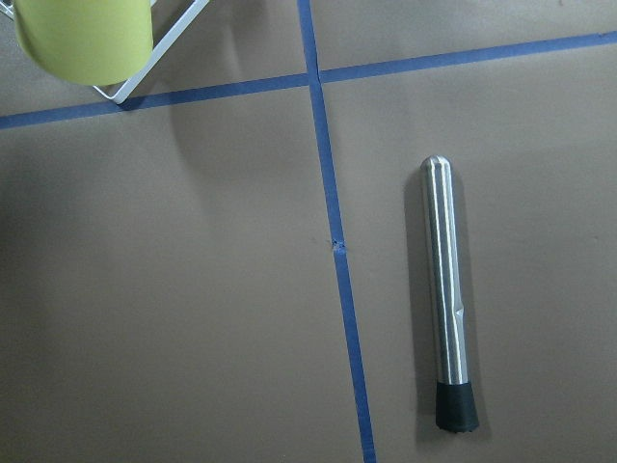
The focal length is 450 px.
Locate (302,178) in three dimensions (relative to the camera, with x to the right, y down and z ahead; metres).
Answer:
(-0.005, -0.044, 0.355)

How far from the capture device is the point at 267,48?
35.4 cm

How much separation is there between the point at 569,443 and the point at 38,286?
1.454ft

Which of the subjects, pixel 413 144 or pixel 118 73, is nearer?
pixel 118 73

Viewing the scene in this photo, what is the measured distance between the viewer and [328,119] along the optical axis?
355 millimetres

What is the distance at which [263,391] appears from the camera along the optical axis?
35.6cm

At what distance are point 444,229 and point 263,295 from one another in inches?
5.92

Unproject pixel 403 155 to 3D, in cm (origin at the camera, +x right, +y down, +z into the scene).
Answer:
(7.5, -6.2, 35.7)

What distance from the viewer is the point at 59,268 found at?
351 millimetres

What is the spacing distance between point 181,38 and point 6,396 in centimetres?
31.4

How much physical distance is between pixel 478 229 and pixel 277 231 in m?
0.161

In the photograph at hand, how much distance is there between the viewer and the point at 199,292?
35.4 cm

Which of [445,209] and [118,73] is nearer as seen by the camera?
[118,73]

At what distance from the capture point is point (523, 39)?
358 mm

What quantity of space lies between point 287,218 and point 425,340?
147 millimetres

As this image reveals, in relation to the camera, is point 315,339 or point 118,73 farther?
point 315,339

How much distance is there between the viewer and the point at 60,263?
0.351m

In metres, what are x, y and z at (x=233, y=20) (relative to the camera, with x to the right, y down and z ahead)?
(-0.059, -0.168, 0.353)

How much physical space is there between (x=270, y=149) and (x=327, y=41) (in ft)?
0.317

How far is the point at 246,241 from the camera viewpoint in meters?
0.355

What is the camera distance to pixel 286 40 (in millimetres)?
354
